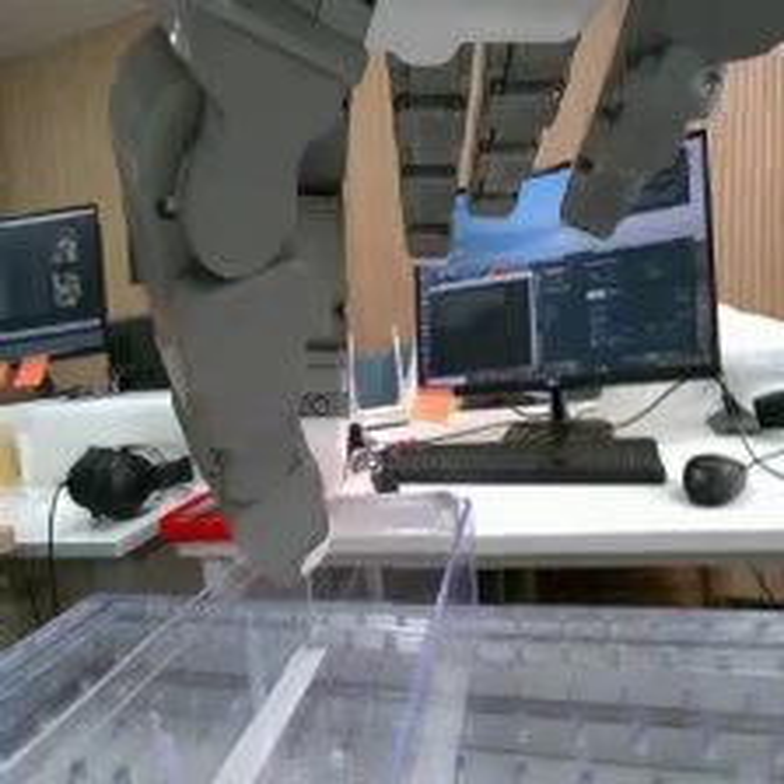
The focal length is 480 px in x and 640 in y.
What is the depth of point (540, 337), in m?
0.91
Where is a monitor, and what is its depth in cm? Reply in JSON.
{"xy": [526, 299], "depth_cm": 92.1}
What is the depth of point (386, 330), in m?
2.82
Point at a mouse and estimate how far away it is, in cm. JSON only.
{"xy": [708, 481], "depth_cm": 56.7}
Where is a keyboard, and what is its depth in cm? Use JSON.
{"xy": [631, 460], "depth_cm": 70.0}
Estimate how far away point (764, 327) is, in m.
0.83
